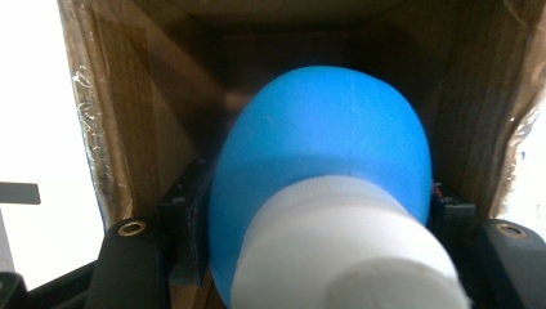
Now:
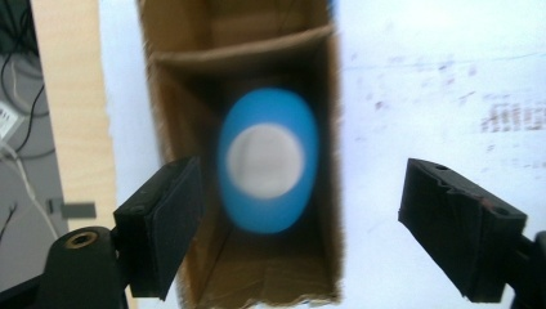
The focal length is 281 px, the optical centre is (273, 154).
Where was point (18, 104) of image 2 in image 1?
out of view
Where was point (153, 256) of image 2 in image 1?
on the gripper
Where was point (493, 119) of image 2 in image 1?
out of view
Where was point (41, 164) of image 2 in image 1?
out of view
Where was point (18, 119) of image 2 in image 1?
out of view
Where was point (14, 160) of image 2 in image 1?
out of view
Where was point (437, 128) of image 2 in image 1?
hidden
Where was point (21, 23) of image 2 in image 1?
out of view
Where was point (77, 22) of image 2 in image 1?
out of view
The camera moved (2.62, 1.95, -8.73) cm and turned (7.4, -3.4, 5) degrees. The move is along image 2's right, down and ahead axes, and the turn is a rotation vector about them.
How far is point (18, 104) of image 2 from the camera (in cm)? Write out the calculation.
Match in image 1: out of view, so can't triangulate
Depth by eye: about 101.5 cm
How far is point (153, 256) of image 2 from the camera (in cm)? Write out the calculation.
Match in image 1: it moves with the camera, so can't triangulate
Depth by eye: about 6.8 cm
